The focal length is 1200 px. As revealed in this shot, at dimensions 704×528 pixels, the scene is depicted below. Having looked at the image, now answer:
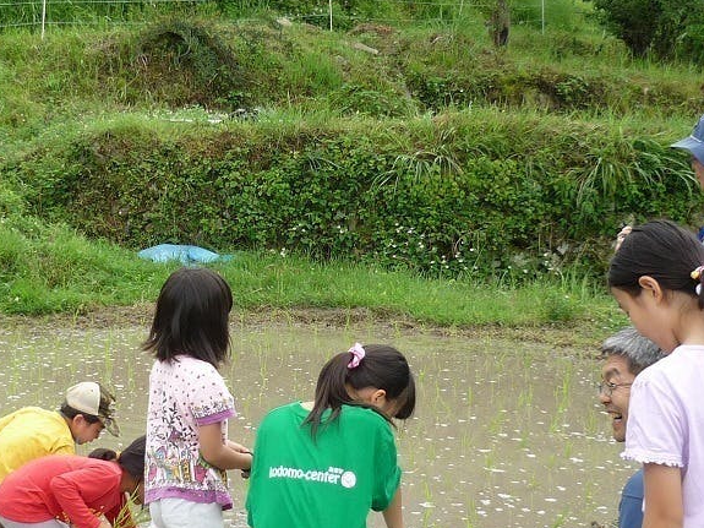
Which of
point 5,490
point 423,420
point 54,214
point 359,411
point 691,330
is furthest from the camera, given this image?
point 54,214

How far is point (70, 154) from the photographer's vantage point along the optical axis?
12.6 metres

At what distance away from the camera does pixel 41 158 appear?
41.2 feet

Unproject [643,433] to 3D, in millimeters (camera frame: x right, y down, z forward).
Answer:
(666, 390, 2900)

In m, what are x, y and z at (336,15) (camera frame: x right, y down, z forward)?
(-0.30, -4.46, 21.58)

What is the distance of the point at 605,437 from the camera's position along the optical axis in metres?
7.91

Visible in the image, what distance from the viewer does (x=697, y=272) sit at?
2986 millimetres

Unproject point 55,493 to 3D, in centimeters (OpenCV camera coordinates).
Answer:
(-118, 91, 466)

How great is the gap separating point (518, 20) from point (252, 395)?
1768 cm

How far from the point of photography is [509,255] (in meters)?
12.6

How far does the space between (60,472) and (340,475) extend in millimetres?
1543

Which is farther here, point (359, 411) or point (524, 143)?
point (524, 143)

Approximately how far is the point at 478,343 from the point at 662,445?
7.20m

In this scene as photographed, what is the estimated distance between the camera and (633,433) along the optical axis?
9.60 ft

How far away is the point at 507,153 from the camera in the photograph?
1281 cm

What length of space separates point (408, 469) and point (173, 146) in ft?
21.3

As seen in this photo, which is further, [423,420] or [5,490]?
[423,420]

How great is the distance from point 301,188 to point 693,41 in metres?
12.6

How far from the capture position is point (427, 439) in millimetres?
7574

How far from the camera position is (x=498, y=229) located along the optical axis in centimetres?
1257

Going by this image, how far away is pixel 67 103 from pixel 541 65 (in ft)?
26.8

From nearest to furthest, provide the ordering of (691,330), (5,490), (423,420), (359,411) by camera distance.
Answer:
(691,330), (359,411), (5,490), (423,420)

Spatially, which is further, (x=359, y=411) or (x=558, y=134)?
(x=558, y=134)
